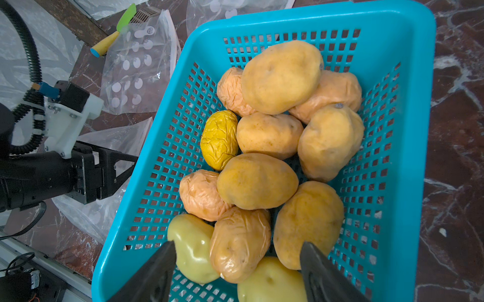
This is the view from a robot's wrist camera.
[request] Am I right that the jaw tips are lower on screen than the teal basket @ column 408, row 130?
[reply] Yes
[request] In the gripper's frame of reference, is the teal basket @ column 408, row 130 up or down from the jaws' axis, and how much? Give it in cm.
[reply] 4.5 cm up
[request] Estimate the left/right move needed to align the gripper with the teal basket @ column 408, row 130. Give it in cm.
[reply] 12.7 cm right
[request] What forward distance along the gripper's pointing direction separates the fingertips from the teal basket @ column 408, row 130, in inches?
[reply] Approx. 2.3 in
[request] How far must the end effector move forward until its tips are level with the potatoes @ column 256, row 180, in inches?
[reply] Approx. 3.2 in
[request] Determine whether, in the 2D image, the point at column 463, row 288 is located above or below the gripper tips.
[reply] Below
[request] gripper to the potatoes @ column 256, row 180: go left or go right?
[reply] Right
